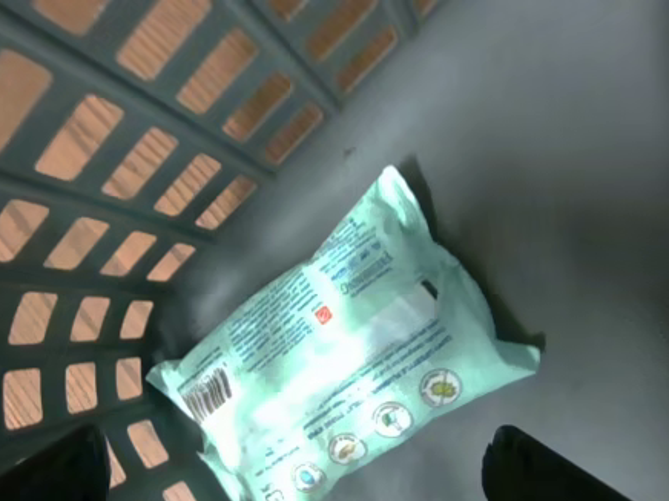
For a narrow frame that holds only half the photo, left or right, which half should go in so the barcode is included?
left

To put a marker next to the teal packet @ (x=356, y=350) on the side nearest the barcode, should it go on the left or right of the teal packet @ (x=356, y=350) in the photo?
left

